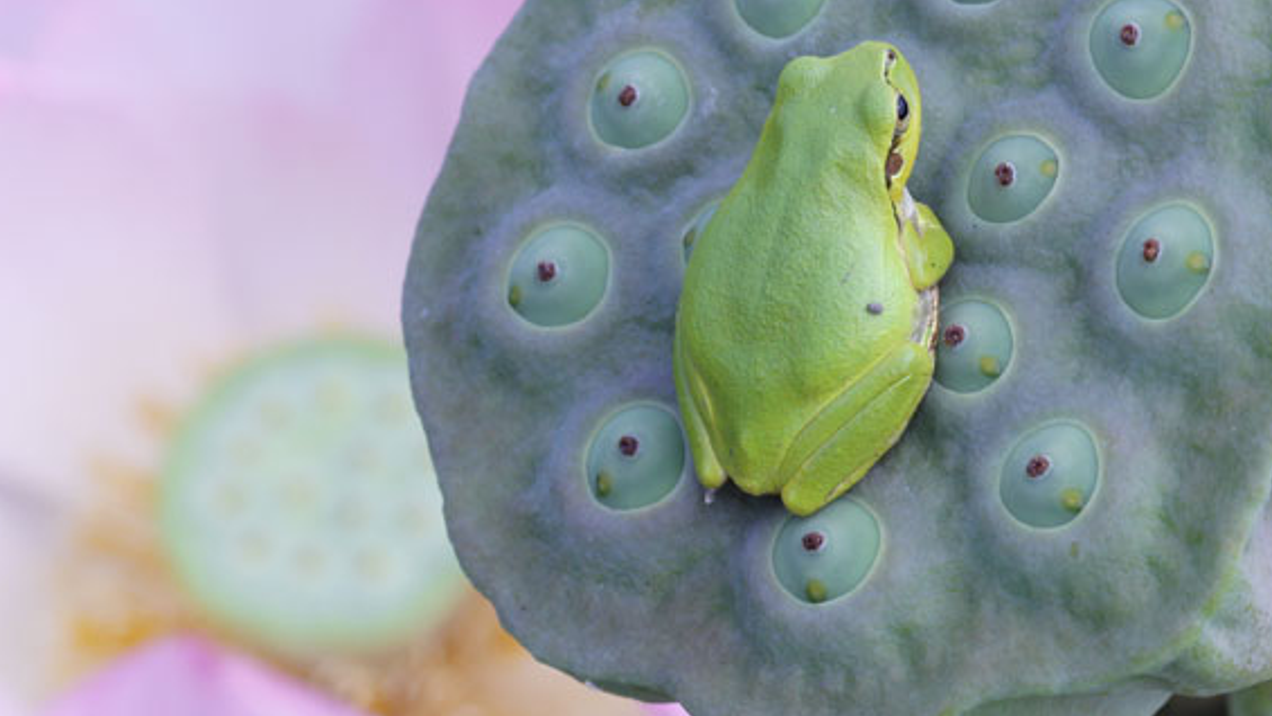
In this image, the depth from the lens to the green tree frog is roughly 25.1cm.
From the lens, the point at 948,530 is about 25.3cm away.
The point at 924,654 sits 24.9cm from the camera.
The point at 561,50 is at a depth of 27.4cm.
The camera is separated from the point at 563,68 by 27.2cm.
